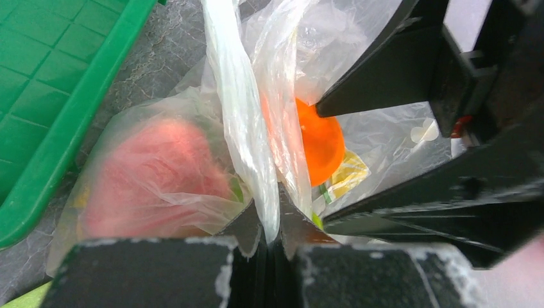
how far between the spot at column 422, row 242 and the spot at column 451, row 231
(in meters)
0.021 m
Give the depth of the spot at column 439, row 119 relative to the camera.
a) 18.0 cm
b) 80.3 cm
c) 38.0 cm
a
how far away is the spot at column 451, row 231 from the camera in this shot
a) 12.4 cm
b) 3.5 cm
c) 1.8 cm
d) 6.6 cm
a
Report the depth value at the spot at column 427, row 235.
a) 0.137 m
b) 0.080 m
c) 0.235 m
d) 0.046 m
a
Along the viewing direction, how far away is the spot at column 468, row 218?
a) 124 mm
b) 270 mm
a
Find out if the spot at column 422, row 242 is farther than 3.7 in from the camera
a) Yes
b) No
a
